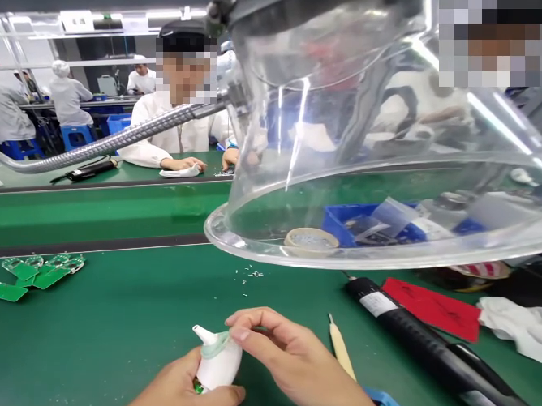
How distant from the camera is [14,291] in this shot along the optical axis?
24.4cm

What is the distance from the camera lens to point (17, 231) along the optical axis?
1.291 ft

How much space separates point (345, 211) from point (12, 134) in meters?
3.681

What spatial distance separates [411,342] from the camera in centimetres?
32.5

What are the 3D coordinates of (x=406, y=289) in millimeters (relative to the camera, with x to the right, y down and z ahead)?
(183, 168, 432)

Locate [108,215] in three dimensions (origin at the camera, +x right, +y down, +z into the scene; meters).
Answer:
(-0.368, 0.030, 0.517)

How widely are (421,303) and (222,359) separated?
0.314 m

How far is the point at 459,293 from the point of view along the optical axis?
0.457 metres

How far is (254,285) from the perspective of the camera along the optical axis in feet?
1.230

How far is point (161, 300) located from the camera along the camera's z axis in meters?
0.307

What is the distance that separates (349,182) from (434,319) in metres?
0.684

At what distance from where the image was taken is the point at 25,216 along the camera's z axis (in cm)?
42.7

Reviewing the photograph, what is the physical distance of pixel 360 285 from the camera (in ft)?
1.286

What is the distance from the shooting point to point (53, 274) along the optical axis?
0.946ft

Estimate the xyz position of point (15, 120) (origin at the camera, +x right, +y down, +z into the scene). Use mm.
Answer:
(-2851, -1344, 2352)
